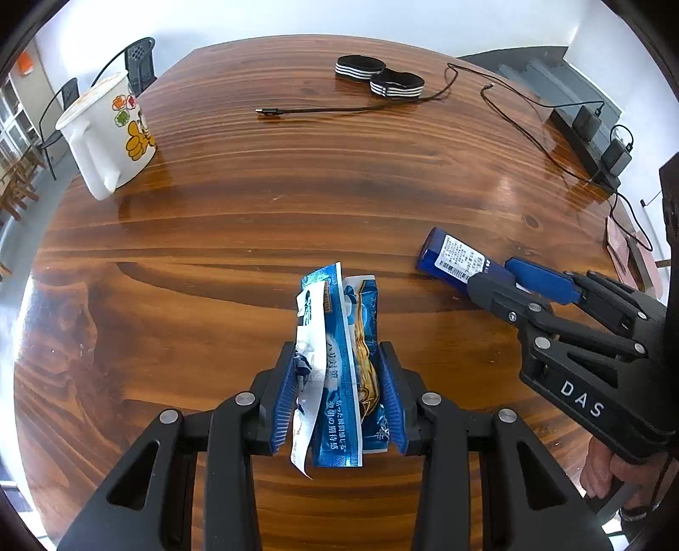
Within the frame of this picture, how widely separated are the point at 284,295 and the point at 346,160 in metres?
0.126

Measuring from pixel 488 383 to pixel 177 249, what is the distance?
0.751 ft

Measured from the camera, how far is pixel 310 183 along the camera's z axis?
186 mm

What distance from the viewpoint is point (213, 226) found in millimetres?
168

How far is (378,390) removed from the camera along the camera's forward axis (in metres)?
0.101

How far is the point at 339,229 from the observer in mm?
172

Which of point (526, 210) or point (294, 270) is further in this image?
point (526, 210)

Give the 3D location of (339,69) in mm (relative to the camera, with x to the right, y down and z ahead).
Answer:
(6, -283, 258)

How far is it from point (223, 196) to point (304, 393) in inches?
6.10

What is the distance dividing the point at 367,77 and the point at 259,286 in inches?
11.60

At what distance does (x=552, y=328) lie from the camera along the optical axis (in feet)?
0.260

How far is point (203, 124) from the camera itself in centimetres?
21.8

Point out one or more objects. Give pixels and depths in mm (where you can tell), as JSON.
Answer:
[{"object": "wooden table", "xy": [255, 221], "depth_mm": 171}, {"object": "white cartoon mug", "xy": [106, 136]}, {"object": "black cable", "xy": [272, 112]}]

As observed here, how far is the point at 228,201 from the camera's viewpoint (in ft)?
0.579

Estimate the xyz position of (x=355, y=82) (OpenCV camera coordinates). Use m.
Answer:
(0.027, -0.264, 0.266)

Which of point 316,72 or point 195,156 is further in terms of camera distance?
point 316,72

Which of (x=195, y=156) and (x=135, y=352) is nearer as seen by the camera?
(x=135, y=352)

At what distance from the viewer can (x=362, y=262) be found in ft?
0.536
